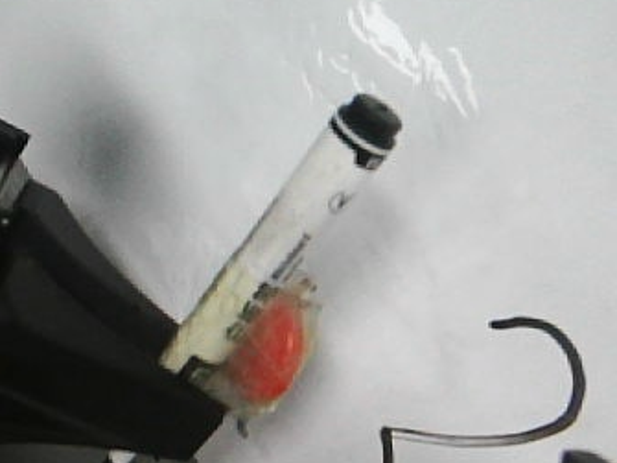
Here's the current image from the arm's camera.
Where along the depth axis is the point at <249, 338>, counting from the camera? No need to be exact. About 23 centimetres
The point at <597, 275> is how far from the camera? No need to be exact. About 23 centimetres
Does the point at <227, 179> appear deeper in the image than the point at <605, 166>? Yes
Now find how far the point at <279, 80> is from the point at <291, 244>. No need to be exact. About 9 centimetres
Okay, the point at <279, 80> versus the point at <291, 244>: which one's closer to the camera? The point at <291, 244>
